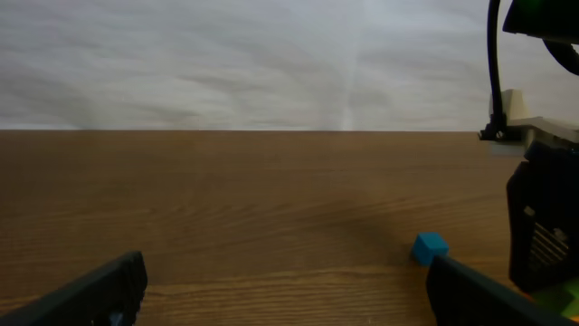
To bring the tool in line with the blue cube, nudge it right.
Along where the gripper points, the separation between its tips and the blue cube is 19.6 cm.
